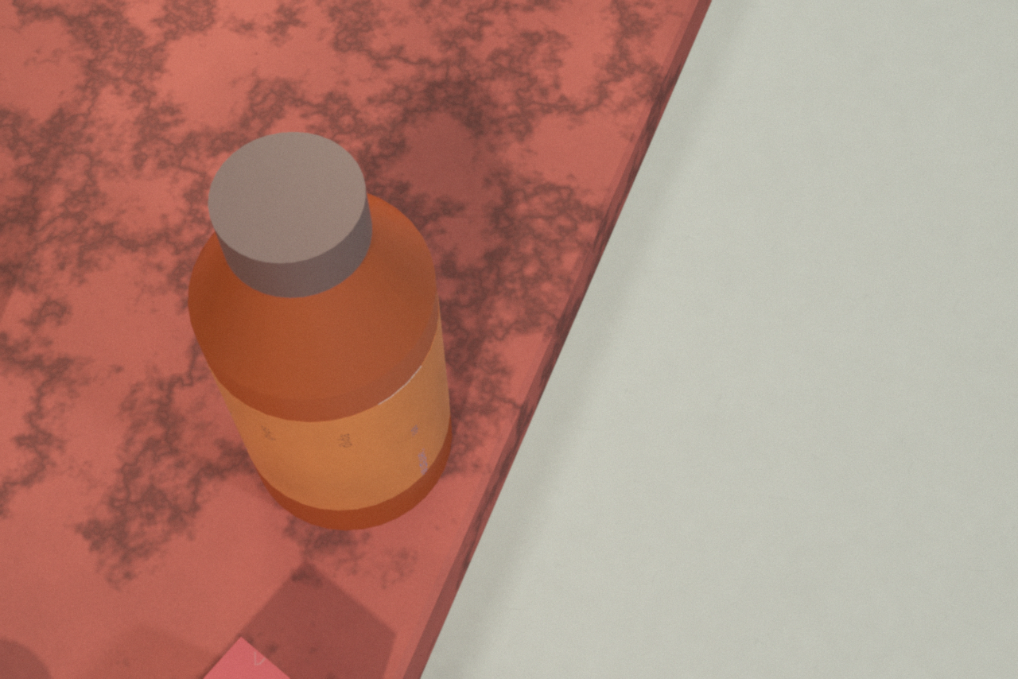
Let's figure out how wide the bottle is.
2 inches
